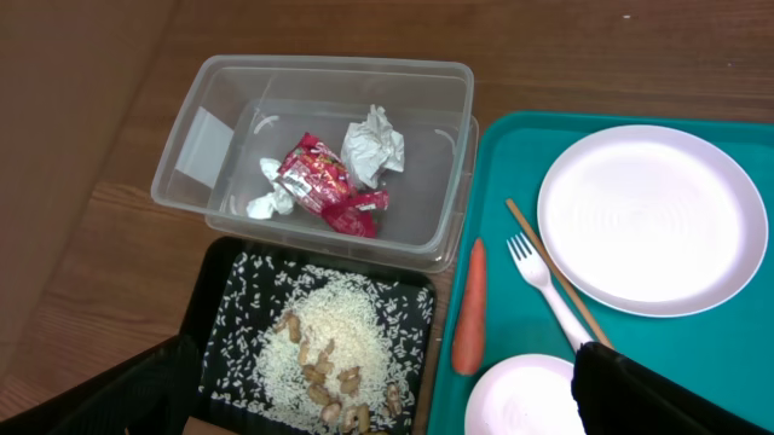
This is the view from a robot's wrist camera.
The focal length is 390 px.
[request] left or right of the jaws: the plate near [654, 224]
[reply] Looks like right.
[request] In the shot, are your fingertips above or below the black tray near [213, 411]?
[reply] In the shot, the fingertips are above the black tray near [213, 411].
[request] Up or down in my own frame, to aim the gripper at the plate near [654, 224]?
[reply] To aim directly at the plate near [654, 224], the end effector must shift, in its own frame, down.
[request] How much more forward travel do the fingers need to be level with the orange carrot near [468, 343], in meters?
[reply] Still 0.202 meters.
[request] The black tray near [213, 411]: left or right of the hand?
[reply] Easy: left.
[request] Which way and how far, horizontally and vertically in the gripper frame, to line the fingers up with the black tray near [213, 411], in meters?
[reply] The in-plane displacement from the gripper axis to the black tray near [213, 411] amounts to 0.191 meters to the left and 0.304 meters down.
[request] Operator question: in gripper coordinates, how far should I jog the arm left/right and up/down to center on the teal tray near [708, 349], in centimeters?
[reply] Aligning the claw with the teal tray near [708, 349] in the gripper's own frame takes 27.4 centimeters to the right and 17.5 centimeters down.
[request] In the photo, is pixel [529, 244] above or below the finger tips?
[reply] Pixel [529, 244] appears above the finger tips in the photo.
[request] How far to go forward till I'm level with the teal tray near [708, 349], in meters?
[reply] Estimated 0.180 meters.
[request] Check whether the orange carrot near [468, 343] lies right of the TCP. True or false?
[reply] true
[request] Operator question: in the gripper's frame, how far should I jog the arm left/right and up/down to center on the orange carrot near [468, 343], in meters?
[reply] It's 0.074 meters to the right and 0.189 meters down.
